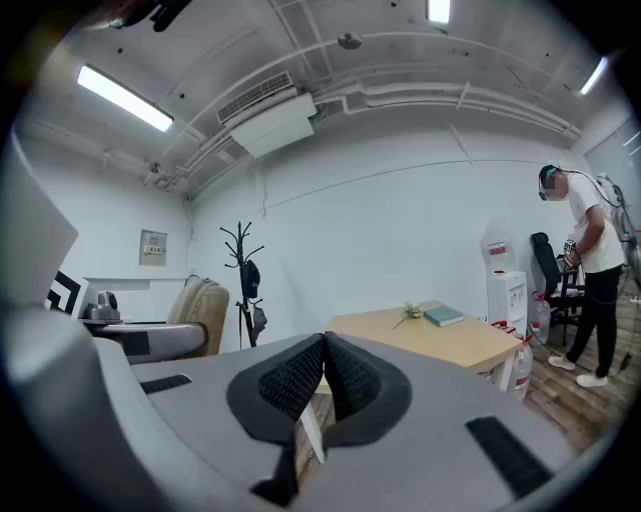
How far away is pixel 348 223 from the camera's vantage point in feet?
5.519

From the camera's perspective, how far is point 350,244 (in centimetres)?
165.7

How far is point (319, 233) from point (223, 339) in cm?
240.2

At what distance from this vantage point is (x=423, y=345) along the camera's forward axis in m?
0.627

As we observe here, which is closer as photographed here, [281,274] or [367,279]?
[367,279]

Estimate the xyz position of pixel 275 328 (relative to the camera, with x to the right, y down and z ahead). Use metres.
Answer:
(-0.605, 0.960, 1.859)

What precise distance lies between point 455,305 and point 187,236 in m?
4.388

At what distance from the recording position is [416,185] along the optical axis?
1492 millimetres

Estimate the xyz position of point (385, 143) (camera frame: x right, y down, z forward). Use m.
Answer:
(0.829, -1.477, 1.631)

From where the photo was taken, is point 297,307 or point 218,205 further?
point 218,205

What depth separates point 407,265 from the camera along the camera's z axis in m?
1.466

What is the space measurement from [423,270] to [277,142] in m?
2.393

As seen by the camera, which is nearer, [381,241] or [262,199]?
[381,241]

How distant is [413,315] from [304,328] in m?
1.232

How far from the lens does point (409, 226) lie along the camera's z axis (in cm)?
149.0

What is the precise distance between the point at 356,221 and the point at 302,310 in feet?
3.992

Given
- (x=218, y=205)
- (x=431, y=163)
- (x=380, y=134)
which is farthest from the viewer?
(x=218, y=205)

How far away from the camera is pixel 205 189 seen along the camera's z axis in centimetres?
247.4

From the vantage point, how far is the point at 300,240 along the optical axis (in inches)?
72.05

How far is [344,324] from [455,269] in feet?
4.293

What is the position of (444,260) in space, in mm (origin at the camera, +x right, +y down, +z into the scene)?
(1296, 45, 1353)

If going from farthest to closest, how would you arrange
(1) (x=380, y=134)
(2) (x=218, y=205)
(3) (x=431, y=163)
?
(2) (x=218, y=205) > (1) (x=380, y=134) > (3) (x=431, y=163)

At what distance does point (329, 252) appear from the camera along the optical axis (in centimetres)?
171.8
